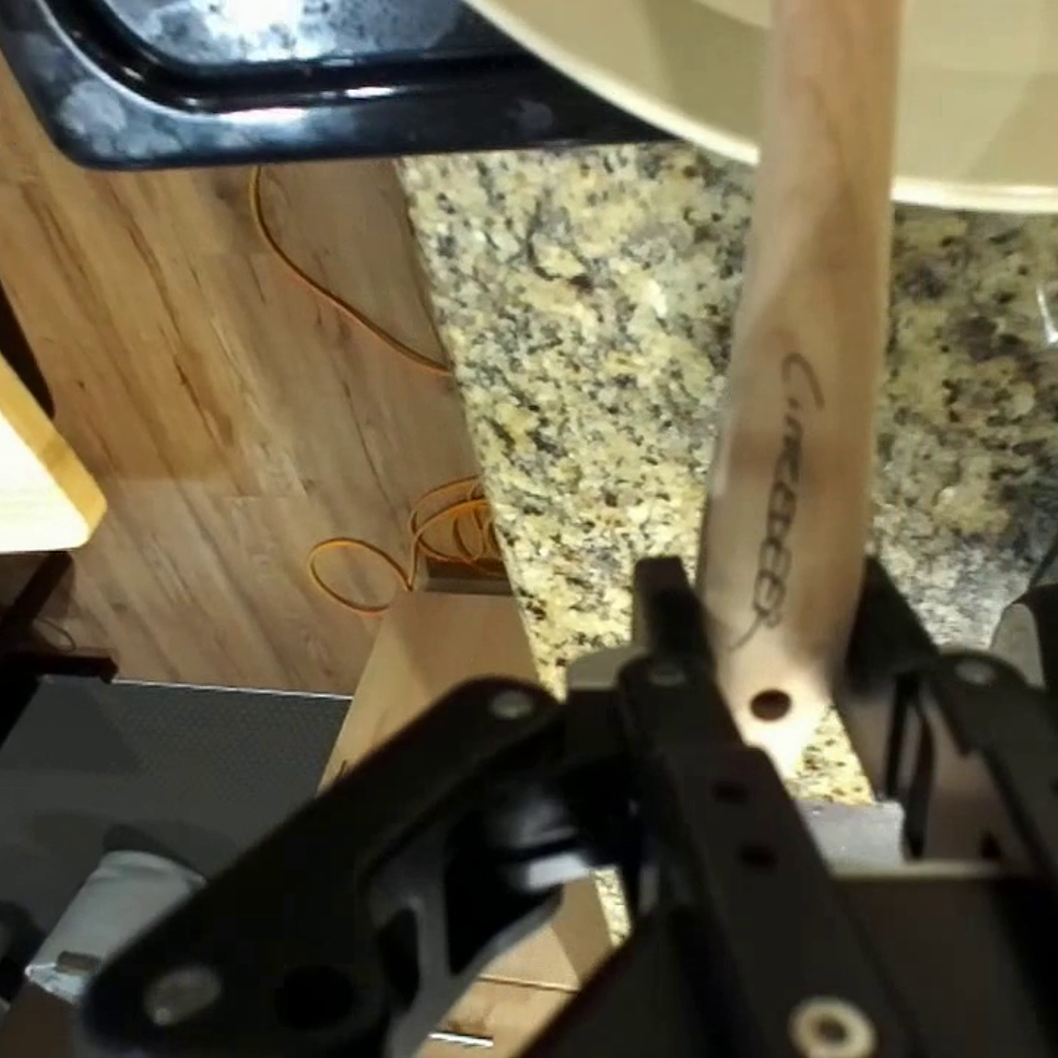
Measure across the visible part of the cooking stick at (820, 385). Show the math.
True size ≈ 2.0 cm
Endpoints: (727, 374), (878, 393)
Apparent size = √((878 - 727)² + (393 - 374)²) = 152 px
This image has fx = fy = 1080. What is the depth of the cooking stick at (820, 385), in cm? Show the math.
Distance from the camera = focal length · true size / apparent size = 1080 · 2.0 / 152 = 14.2 cm
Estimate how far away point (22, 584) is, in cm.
215.2
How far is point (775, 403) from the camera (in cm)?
14.1
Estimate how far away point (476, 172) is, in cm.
33.6
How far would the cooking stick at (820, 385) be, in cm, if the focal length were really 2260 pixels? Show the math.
Distance from the camera = focal length · true size / apparent size = 2260 · 2.0 / 152 = 29.7 cm
